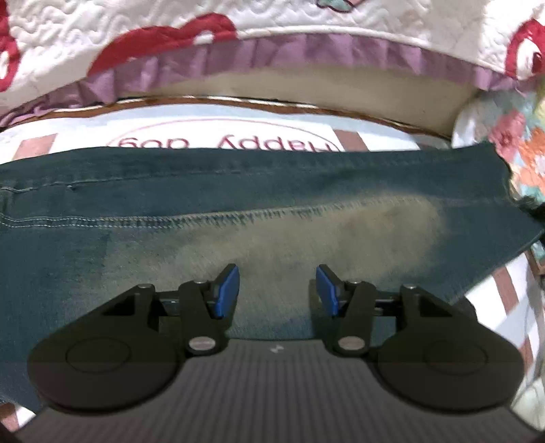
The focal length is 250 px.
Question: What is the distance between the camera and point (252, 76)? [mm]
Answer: 300

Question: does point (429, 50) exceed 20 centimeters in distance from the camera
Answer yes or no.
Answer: yes

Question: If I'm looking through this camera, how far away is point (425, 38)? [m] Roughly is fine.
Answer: 0.26

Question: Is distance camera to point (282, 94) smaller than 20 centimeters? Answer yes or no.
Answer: no

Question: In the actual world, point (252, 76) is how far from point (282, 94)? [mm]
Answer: 54

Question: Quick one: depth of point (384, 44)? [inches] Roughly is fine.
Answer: 11

